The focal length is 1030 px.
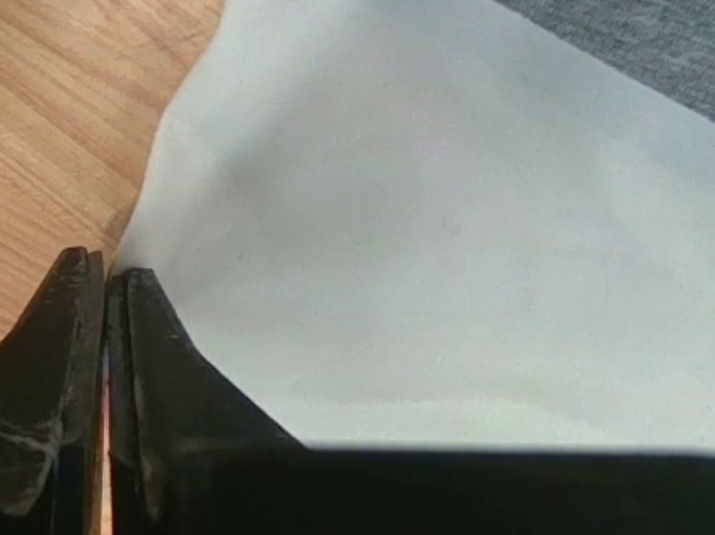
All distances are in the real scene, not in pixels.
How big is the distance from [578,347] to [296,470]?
12.1 centimetres

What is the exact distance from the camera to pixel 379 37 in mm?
137

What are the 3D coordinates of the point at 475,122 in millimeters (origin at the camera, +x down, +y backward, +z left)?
(-19, -141, -15)

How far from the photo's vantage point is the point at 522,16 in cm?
13.5

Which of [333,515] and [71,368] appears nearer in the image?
[333,515]

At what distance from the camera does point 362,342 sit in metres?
0.155

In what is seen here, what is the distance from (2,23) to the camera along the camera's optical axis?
0.462ft

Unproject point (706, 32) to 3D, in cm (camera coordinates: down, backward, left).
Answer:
(-2.9, -13.5, -4.1)

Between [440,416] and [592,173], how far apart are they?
4.2cm

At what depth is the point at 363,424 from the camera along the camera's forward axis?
16.1cm

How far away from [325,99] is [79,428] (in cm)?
6.8

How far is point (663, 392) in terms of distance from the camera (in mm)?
154

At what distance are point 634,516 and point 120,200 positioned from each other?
124 millimetres

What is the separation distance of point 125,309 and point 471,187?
0.051m

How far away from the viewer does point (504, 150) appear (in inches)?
5.59

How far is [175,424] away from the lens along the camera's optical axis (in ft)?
0.284

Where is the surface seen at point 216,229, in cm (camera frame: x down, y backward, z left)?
(-0.5, -14.8, 2.0)

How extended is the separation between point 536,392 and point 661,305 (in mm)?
21

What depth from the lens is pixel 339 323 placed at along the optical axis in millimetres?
154

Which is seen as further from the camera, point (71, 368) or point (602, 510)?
point (71, 368)
